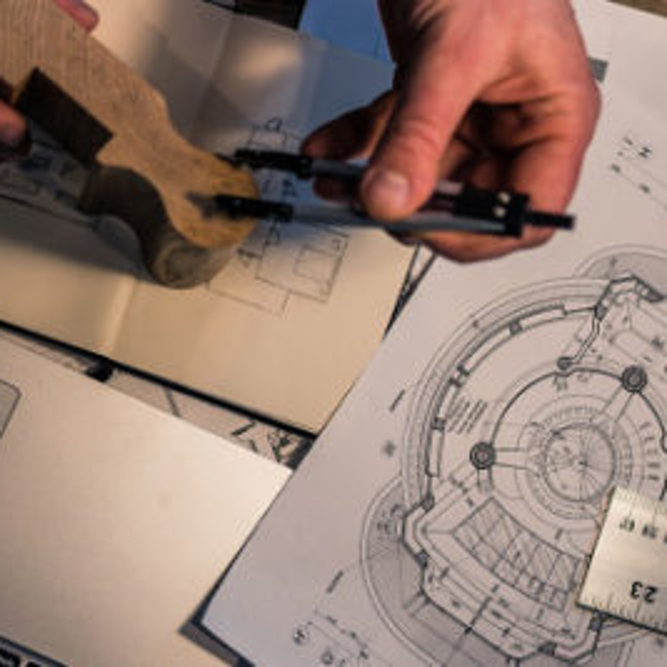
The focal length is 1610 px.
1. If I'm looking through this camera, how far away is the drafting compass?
About 597 mm.
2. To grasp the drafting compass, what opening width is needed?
About 24 mm.
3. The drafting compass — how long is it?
About 131 mm.
